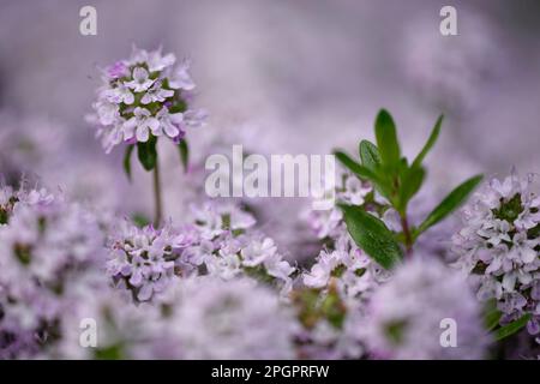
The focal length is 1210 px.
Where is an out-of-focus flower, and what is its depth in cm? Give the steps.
Position in the image: (229, 321)
Endpoints: (163, 305), (294, 333)
Apparent size = √((294 - 163)² + (333 - 305)²) = 134 px
Real size ≈ 1.4 cm
Distance = focal length · real size / apparent size = 1210 · 1.4 / 134 = 12.6 cm
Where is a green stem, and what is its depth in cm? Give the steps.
Position in the image: (157, 196)
Endpoints: (156, 159), (157, 227)
Apparent size = √((157 - 156)² + (227 - 159)²) = 68 px
Real size ≈ 1.0 cm
Distance = focal length · real size / apparent size = 1210 · 1.0 / 68 = 17.8 cm
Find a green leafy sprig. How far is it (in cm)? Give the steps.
Position in the image: (395, 192)
Endpoints: (389, 268), (391, 117)
Apparent size = √((391 - 389)² + (268 - 117)²) = 151 px
Real size ≈ 1.9 cm
Distance = focal length · real size / apparent size = 1210 · 1.9 / 151 = 15.2 cm
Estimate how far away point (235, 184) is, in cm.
18.4
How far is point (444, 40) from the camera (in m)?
0.248
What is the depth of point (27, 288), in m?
0.134
